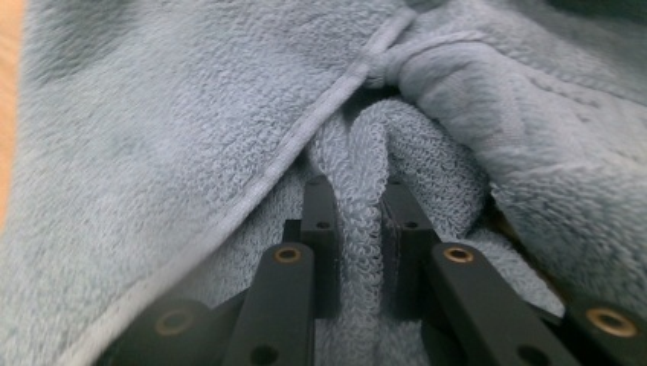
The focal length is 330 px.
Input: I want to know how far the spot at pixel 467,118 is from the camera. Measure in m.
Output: 0.102 m or so.
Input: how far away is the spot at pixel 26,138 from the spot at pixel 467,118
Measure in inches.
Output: My estimate is 6.4 in.
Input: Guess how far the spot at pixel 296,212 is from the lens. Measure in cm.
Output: It's about 11.9 cm away.
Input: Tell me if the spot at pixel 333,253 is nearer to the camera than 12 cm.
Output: Yes
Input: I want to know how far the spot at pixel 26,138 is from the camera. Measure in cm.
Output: Close to 12.9 cm.
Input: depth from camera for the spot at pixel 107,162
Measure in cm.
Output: That's 11.8 cm.
